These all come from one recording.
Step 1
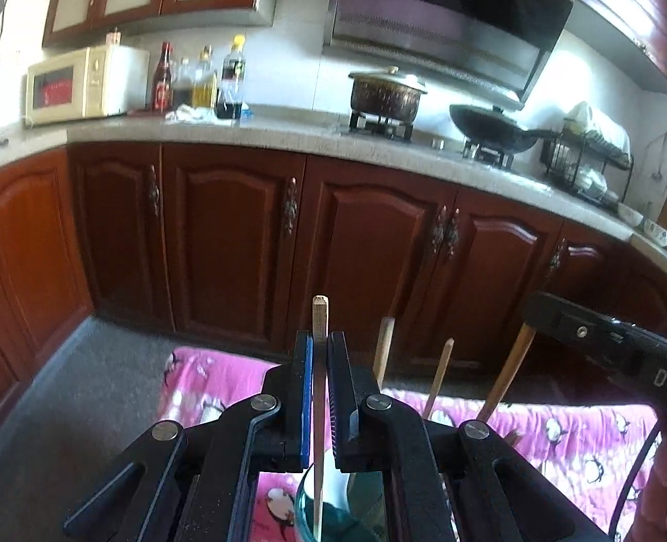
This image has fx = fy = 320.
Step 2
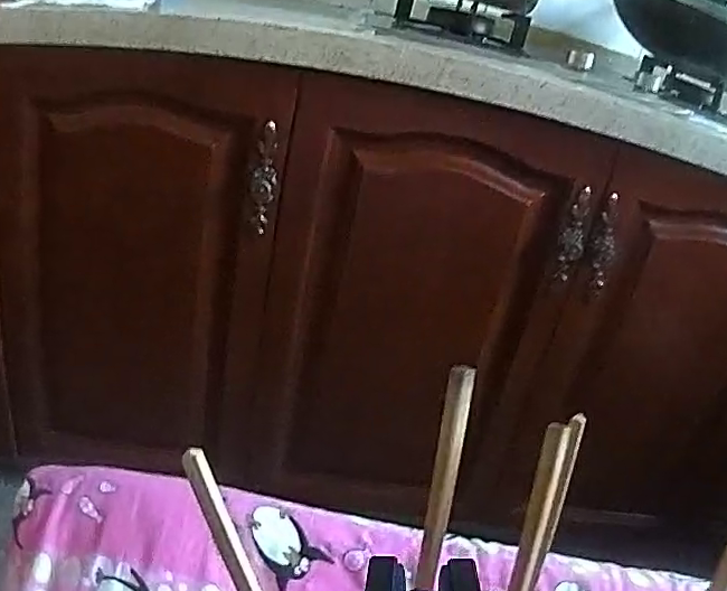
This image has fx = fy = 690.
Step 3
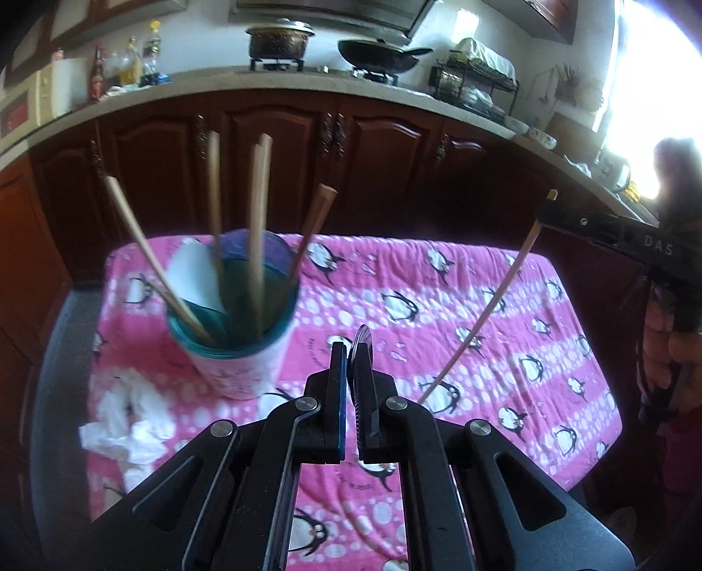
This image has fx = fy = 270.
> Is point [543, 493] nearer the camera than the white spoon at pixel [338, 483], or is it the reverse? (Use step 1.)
Point [543, 493] sits closer.
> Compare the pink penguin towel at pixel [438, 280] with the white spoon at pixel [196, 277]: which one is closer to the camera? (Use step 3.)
It looks like the white spoon is nearer.
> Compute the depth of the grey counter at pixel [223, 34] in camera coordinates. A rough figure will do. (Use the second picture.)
Its depth is about 29 inches.
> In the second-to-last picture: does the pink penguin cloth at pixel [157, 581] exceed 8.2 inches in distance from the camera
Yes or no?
yes
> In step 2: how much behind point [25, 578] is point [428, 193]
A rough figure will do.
Estimated 19 inches.
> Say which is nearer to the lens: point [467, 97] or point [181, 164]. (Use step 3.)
It looks like point [181, 164] is nearer.
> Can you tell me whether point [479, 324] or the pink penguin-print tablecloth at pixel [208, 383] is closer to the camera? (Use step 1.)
That would be the pink penguin-print tablecloth at pixel [208, 383].
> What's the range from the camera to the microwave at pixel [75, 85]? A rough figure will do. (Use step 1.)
It's roughly 28 inches from the lens.
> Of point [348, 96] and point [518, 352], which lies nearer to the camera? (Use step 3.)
Closer: point [518, 352]
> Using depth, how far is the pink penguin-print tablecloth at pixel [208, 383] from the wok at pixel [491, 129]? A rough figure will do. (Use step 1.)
Roughly 39 inches in a straight line.
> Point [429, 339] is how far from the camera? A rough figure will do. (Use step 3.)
14 inches or so.
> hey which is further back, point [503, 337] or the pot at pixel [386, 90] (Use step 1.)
I think point [503, 337].
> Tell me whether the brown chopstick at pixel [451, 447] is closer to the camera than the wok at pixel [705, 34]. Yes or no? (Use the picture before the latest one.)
yes
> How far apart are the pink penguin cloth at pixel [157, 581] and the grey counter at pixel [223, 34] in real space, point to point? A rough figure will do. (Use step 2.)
Best guess: 24 inches.
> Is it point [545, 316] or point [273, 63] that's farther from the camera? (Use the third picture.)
Probably point [273, 63].
